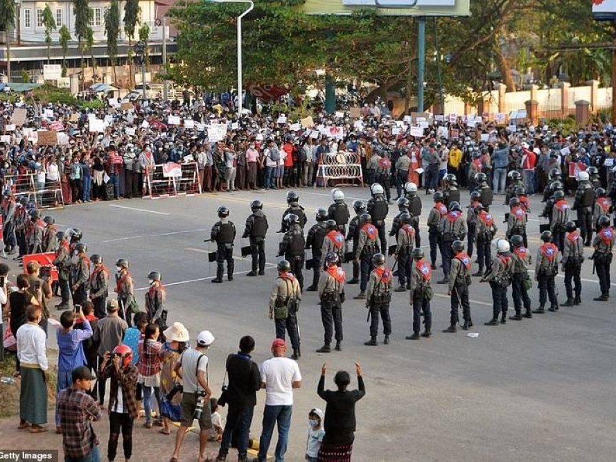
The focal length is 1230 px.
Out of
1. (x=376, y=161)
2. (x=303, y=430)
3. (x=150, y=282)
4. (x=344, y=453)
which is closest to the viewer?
(x=344, y=453)

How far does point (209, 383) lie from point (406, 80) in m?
39.5

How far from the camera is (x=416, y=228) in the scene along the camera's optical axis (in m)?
24.0

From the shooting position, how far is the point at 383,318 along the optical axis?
19.1 metres

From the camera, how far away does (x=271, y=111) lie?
52.9m

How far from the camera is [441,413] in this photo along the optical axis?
15466mm

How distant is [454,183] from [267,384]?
14.8 m

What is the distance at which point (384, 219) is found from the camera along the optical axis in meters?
27.9

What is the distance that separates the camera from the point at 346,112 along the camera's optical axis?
5620 centimetres

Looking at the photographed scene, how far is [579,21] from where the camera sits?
5481cm

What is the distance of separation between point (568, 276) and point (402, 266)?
310cm

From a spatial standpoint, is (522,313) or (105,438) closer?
(105,438)

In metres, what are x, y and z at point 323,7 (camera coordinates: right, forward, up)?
(0.60, 48.60, 8.87)

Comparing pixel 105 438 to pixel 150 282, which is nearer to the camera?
pixel 105 438

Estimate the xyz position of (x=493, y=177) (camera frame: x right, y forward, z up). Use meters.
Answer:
(5.41, 35.92, 1.56)

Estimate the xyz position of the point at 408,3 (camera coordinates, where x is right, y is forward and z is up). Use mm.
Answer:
(3711, 45311, 8396)

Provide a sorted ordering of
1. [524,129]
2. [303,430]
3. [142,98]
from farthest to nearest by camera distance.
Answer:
[142,98]
[524,129]
[303,430]

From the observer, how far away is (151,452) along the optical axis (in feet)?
45.0

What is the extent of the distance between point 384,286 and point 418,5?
28265 mm

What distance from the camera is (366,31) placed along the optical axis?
5002 centimetres

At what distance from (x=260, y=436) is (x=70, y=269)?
7718mm

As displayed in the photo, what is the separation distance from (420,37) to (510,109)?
18.0 metres
